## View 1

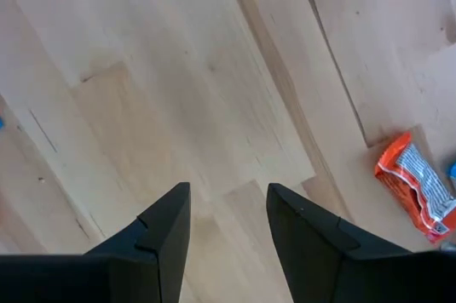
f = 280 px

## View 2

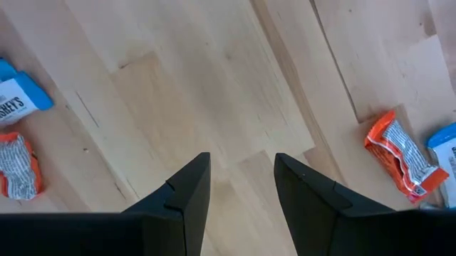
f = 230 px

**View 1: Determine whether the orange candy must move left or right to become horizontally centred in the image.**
left

